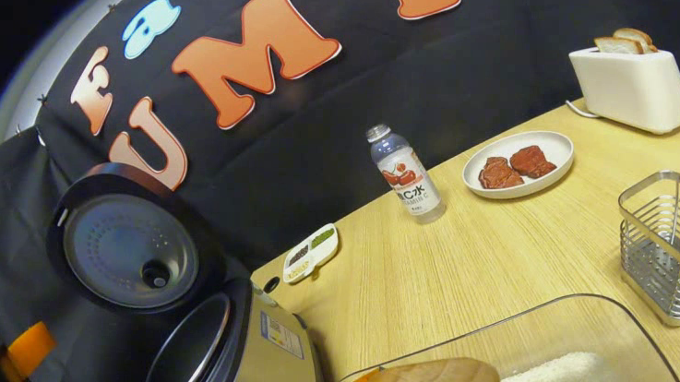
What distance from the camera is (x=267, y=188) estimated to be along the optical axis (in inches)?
29.81

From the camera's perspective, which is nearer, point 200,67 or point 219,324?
point 219,324

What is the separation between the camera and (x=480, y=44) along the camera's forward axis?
0.547 m

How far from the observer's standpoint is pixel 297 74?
62.9 cm

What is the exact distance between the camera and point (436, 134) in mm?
654

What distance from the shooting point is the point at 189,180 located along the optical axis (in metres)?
0.759

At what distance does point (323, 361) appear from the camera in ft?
1.084

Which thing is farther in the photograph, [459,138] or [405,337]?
[459,138]

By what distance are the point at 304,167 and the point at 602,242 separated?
636 mm

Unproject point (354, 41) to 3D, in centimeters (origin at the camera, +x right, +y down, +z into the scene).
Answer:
(1.3, -38.5, 58.6)

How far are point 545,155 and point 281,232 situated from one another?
67.9 centimetres

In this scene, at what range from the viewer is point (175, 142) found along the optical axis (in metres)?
0.707

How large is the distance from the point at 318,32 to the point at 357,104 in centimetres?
22.3

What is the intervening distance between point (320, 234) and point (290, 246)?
0.186m

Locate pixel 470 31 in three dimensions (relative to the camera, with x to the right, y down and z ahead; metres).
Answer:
(0.262, -0.433, 0.538)

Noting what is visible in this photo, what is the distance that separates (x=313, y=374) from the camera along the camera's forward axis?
24.0 centimetres

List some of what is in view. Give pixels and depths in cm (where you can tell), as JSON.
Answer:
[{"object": "drink bottle", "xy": [406, 174], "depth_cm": 43.7}, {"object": "rice cooker", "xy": [240, 364], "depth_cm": 19.0}, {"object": "wire chopstick holder", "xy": [678, 244]}, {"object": "wooden table", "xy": [507, 262], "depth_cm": 28.7}, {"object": "small condiment dish", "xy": [311, 253], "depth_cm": 62.7}]

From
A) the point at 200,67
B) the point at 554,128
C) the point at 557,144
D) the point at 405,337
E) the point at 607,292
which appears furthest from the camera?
the point at 200,67
